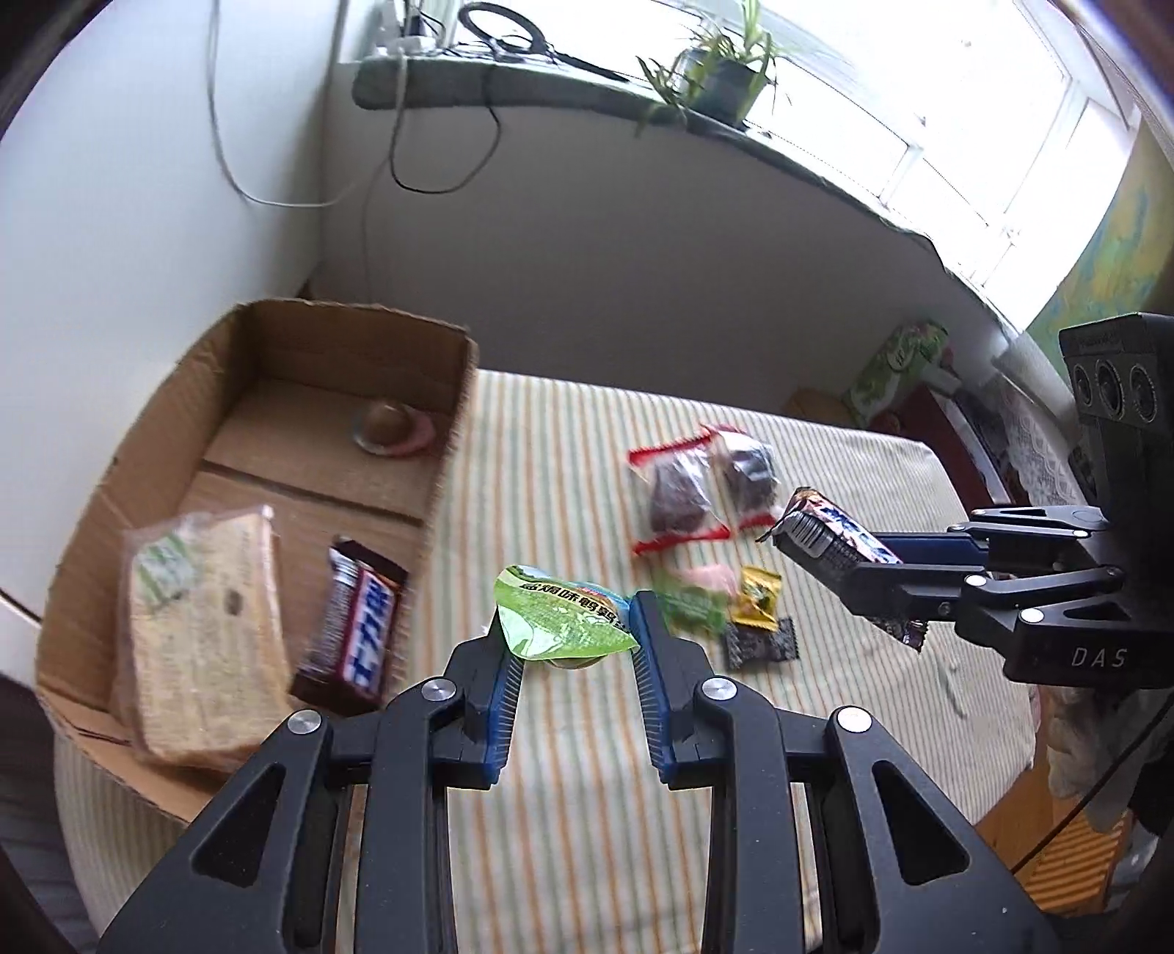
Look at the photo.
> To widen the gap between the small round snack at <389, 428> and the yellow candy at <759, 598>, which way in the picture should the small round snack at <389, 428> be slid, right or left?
Left.
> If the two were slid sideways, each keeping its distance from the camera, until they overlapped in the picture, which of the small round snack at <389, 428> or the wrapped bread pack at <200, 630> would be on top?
The wrapped bread pack.
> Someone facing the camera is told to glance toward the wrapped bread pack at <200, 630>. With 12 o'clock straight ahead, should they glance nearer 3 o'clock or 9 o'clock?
3 o'clock.
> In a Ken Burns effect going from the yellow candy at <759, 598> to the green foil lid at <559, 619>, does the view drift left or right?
Left.
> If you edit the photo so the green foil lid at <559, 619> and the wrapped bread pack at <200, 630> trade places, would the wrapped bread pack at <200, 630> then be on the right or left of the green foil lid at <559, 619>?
Right.
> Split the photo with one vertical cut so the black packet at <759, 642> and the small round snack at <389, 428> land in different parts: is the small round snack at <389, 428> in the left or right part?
Left.
